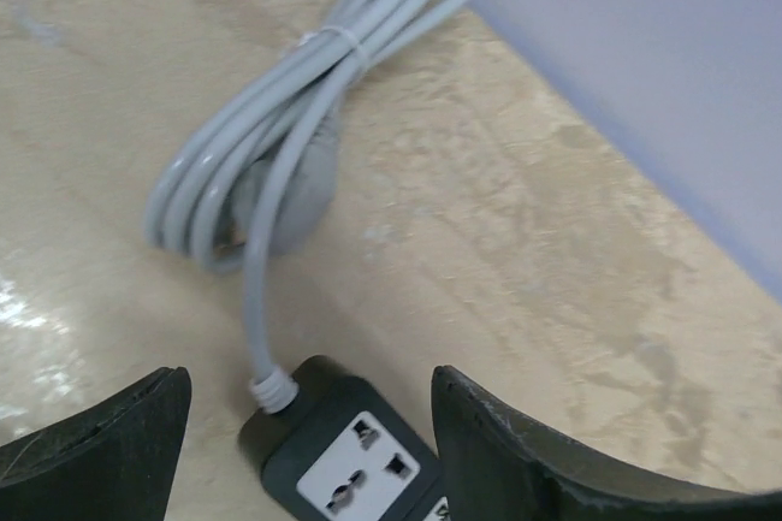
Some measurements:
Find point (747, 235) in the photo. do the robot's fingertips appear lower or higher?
lower

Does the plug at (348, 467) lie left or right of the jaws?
right

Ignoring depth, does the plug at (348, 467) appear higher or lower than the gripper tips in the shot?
lower

